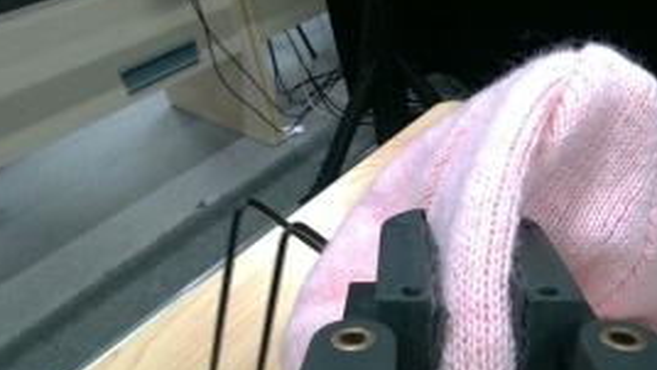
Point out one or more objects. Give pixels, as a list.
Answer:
- pink knit [550, 177]

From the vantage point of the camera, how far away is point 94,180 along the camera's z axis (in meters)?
1.701

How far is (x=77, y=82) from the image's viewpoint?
125.8 centimetres

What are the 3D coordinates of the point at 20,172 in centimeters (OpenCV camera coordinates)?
(-94.1, -3.2, 179.4)

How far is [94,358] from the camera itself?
1157 millimetres

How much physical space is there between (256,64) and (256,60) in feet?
0.047

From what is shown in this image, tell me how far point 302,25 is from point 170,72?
43.64 inches

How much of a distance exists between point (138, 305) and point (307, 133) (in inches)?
29.51

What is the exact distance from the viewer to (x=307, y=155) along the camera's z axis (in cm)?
164.7

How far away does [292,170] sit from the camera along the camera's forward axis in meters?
1.597

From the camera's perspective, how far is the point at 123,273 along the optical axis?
53.23 inches

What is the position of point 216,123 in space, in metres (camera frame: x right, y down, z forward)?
(-0.364, -0.201, 1.870)

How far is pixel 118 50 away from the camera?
1.301 m

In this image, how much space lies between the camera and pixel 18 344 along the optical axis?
48.11 inches

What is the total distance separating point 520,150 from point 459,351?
38mm

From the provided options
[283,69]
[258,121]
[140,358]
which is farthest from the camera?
[283,69]

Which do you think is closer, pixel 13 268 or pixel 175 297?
pixel 175 297

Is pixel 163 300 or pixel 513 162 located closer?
pixel 513 162
